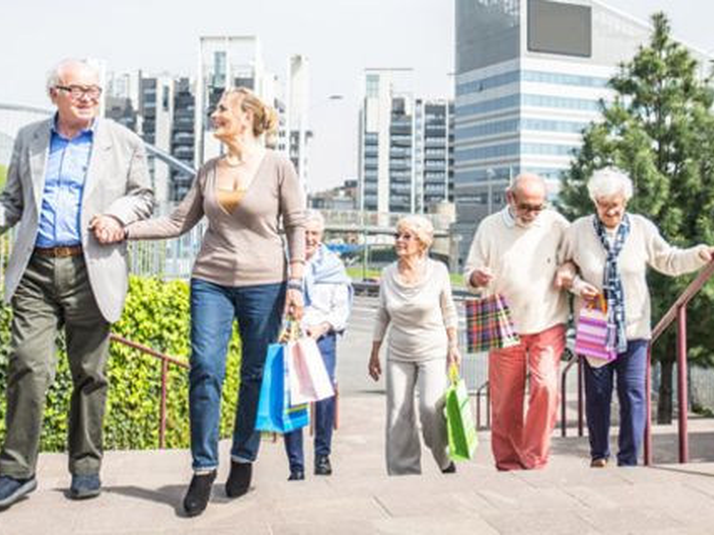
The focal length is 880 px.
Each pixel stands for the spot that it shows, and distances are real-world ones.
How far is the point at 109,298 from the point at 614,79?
435 inches

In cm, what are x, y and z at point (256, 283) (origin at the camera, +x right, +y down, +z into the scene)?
(-39, 6, 345)

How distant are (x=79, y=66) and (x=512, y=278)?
7.50 ft

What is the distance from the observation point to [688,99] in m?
12.5

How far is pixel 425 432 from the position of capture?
15.1ft

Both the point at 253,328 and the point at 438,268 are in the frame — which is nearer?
the point at 253,328

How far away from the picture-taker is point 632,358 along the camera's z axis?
4.40 meters

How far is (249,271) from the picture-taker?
135 inches

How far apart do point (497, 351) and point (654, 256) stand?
93 centimetres

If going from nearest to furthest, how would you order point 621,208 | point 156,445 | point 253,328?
point 253,328 < point 621,208 < point 156,445

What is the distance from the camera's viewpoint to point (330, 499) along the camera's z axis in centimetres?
336

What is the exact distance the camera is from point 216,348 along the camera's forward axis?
3.41m

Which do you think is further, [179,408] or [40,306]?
[179,408]

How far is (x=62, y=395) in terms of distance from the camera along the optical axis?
677cm

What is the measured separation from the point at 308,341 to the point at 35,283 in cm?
108

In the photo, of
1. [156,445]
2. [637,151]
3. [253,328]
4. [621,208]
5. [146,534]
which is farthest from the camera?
[637,151]

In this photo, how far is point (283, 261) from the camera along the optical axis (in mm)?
3540

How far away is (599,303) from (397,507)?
5.49ft

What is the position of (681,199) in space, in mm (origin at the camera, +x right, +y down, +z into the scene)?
(4430, -925, 12050)

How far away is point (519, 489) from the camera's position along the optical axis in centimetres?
355

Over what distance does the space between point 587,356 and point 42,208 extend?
2.67 m

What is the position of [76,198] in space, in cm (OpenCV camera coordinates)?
(-109, -27, 342)

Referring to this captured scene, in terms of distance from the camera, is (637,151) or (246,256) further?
(637,151)
